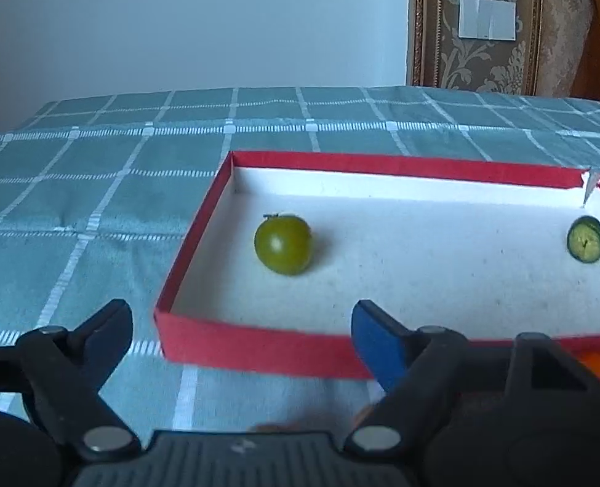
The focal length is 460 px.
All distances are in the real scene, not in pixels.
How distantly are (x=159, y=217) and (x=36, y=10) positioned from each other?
594 millimetres

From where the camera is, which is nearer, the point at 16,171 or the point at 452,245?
the point at 452,245

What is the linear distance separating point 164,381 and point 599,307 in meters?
0.264

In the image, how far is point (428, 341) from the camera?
104 mm

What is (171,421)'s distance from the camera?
0.189 metres

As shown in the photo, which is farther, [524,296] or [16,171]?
[16,171]

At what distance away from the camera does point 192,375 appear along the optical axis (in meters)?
0.213

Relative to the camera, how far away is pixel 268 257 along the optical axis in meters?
0.262

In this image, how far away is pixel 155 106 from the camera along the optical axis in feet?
1.849

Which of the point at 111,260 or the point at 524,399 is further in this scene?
the point at 111,260

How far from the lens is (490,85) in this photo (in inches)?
36.93

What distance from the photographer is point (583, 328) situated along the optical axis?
0.777 ft

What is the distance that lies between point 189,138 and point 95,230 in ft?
0.615

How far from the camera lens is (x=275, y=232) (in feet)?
0.854

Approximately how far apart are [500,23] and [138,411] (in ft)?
3.322

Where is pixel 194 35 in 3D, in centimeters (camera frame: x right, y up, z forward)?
(-18.5, 37.3, 75.0)

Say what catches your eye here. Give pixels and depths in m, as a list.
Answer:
- red tray (256, 340): 0.196 m
- round green fruit (283, 245): 0.260 m

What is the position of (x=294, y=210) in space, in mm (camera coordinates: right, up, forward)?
(-4, 24, 336)
